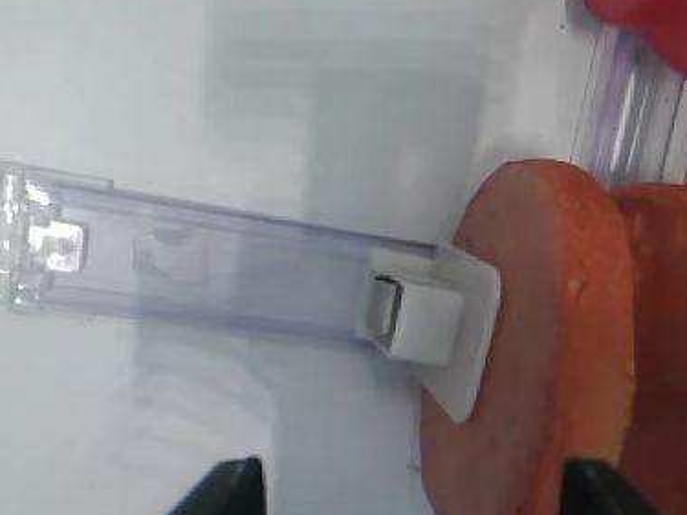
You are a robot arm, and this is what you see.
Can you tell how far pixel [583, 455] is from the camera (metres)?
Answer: 0.168 m.
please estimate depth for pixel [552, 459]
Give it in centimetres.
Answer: 16.8 cm.
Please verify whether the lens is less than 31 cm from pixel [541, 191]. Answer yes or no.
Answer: Yes.
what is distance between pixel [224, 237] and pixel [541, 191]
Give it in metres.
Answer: 0.096 m.
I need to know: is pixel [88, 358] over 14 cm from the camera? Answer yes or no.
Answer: Yes.
